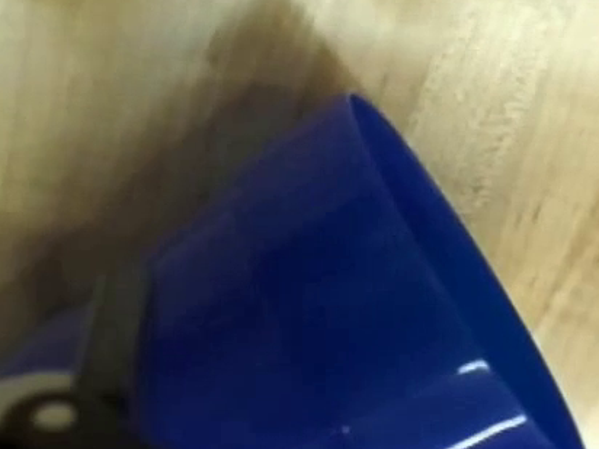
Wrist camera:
Operator: Find the difference in distance from the camera, the dark-blue plastic cup at (329, 301) versus the surface at (79, 414). No need to be exact. Tell me briefly.
Robot: It's 0.06m deeper.
Operator: From the camera, how far is the surface at (547, 13)? No need to be exact. Tell me briefly.
Robot: That's 0.24m.
Operator: depth from camera for the surface at (16, 47)
No need to be exact. Tell me briefly.
Robot: Maybe 0.23m.
Operator: Compare the surface at (290, 420) with the surface at (231, 132): which one is closer to the camera? Tell me briefly.
Robot: The surface at (290, 420) is closer.
